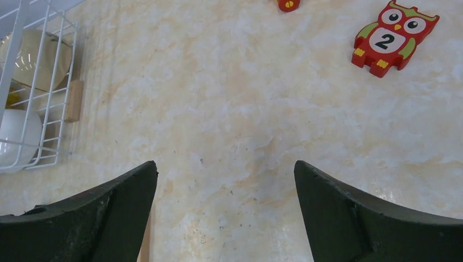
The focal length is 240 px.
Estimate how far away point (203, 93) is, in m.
0.32
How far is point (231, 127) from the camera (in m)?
0.29
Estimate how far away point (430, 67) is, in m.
0.23
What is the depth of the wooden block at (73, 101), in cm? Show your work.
True size: about 7.9 cm
Opposite edges: (72, 122), (76, 79)
Size in the image = sqrt((76 - 72)^2 + (122 - 79)^2) = 43 px
Distance from the camera = focal length * true size / size in the image = 240 * 7.9 / 43 = 44.1 cm
